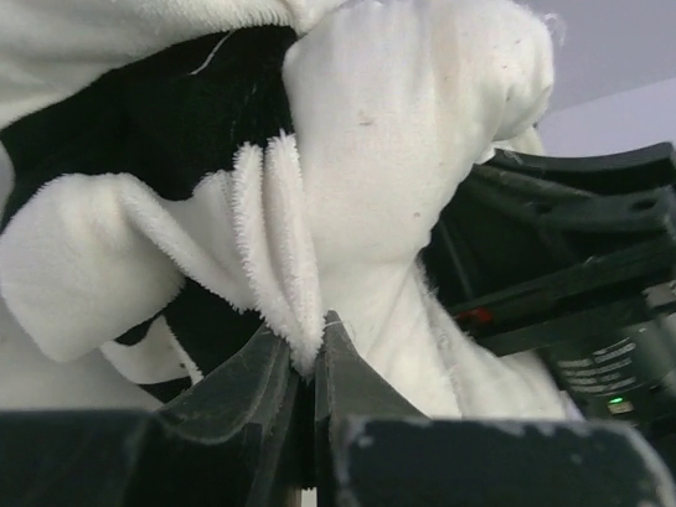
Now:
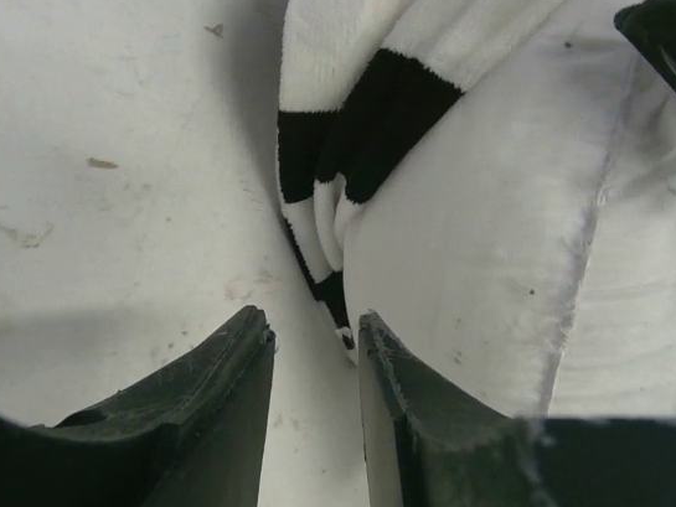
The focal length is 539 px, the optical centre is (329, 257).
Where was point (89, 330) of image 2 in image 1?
hidden
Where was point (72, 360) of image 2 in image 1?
hidden
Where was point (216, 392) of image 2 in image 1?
on the gripper
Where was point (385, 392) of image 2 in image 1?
on the gripper
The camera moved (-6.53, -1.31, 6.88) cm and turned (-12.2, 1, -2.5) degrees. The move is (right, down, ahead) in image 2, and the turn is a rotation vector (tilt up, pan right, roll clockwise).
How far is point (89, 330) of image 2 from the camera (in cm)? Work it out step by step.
Same point in image 1: hidden, so can't triangulate
Depth by eye ≈ 21.2 cm
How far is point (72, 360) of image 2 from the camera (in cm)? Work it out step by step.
Same point in image 1: hidden, so can't triangulate
Depth by eye ≈ 20.7 cm
